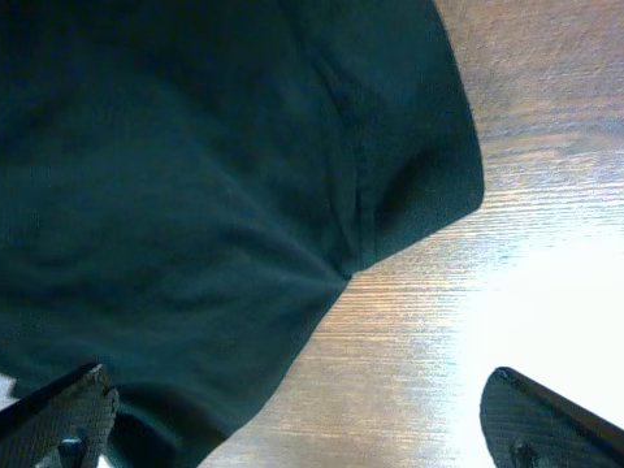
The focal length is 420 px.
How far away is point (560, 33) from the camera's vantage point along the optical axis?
0.674 ft

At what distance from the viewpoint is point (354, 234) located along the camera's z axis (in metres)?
0.242

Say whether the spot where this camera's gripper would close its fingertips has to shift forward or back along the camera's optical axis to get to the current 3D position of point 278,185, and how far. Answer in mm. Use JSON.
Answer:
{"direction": "forward", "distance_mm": 147}

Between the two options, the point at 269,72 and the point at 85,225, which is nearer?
the point at 269,72

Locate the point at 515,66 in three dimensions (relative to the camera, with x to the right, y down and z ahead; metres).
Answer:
(0.101, -0.083, 0.212)

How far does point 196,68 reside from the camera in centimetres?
23.2

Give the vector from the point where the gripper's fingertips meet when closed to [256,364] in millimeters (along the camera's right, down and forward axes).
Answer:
(-33, 52, 184)

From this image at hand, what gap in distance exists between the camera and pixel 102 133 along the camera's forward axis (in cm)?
24.8

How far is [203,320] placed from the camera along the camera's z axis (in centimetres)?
27.2

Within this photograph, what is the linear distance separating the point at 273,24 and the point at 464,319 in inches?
7.75

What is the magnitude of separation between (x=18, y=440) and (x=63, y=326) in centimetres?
26.8

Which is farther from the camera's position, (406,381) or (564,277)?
(406,381)

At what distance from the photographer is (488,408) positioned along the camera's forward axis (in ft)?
0.311

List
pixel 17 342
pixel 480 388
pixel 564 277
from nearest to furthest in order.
1. pixel 564 277
2. pixel 480 388
3. pixel 17 342

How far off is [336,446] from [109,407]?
0.760 feet

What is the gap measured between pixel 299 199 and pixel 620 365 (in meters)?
0.205

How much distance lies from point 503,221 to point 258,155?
5.53 inches

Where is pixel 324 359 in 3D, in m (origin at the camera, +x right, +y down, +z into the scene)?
(0.008, 0.081, 0.275)

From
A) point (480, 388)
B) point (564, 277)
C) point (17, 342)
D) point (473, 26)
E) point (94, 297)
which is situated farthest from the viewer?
point (17, 342)

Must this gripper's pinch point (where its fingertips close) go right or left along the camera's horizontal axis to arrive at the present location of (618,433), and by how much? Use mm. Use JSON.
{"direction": "right", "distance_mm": 50}

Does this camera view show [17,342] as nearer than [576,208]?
No

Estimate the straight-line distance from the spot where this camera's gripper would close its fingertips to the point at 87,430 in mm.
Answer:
44

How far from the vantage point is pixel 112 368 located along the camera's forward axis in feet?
0.974

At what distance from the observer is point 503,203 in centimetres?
23.0

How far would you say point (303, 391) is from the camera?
28.4 centimetres

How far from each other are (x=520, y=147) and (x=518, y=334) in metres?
0.107

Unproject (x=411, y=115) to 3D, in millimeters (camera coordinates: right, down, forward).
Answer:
(53, -63, 225)
